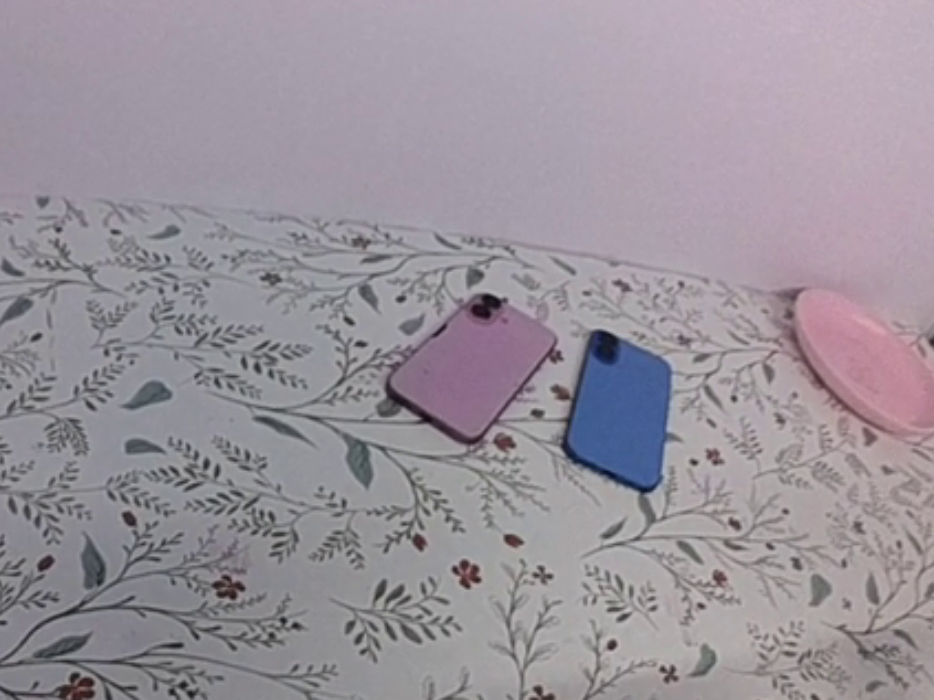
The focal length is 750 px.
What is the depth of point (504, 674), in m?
0.36
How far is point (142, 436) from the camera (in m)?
0.41
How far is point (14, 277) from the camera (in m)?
0.47
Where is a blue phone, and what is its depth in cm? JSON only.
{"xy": [614, 436], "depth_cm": 49.4}
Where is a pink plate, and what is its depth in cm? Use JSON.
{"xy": [879, 378], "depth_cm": 65.3}
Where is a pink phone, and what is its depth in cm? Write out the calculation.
Position in the image: (482, 356)
Edge pixels: (433, 331), (512, 398)
Apparent size = sqrt((512 - 433)**2 + (398 - 331)**2) = 104 px
Physical size ~ 7.3 cm
Distance from the camera = focal length * physical size / apparent size = 750 * 7.3 / 104 = 52.6 cm
